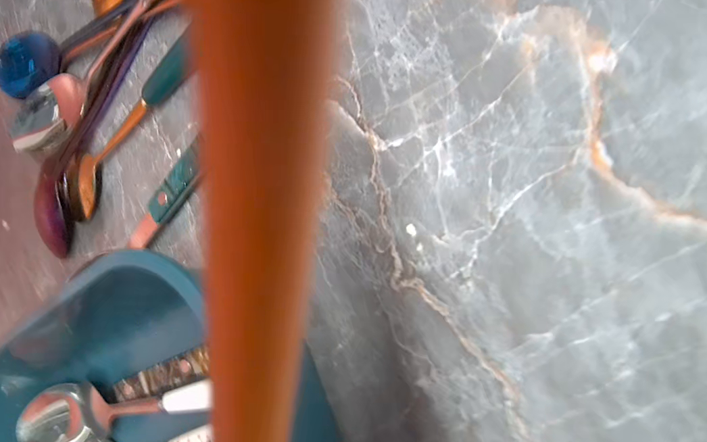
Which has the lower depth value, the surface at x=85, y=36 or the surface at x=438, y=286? the surface at x=438, y=286
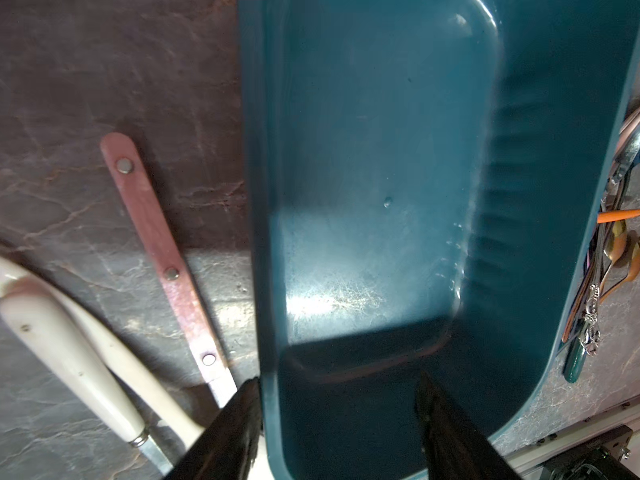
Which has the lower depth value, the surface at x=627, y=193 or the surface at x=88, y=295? the surface at x=88, y=295
